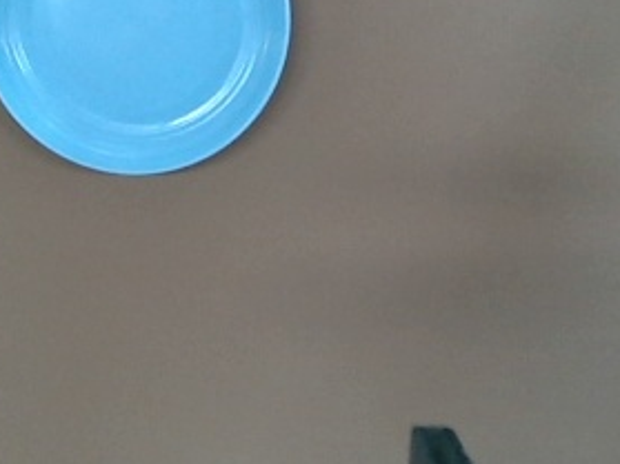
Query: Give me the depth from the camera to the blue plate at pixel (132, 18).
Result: 54.3cm
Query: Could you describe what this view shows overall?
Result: A shiny, round blue plate sits in the upper left on a plain brownish-grey surface, partly cut off by the frame. A small dark shape pokes in at the bottom edge, and the rest of the surface is bare.
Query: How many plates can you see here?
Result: Just one
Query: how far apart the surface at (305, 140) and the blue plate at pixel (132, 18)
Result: 14.2cm
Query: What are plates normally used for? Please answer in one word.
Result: Eating
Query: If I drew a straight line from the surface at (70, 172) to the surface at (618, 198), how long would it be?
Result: 38.0cm
